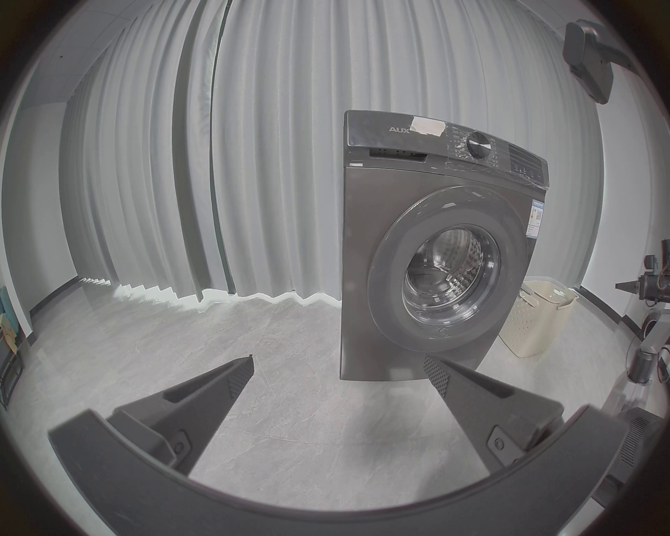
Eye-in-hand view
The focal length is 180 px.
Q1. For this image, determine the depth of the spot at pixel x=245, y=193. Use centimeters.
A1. 86.9 centimeters

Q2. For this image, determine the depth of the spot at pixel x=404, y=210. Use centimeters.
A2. 36.6 centimeters

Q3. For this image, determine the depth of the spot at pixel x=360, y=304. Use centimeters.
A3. 47.1 centimeters

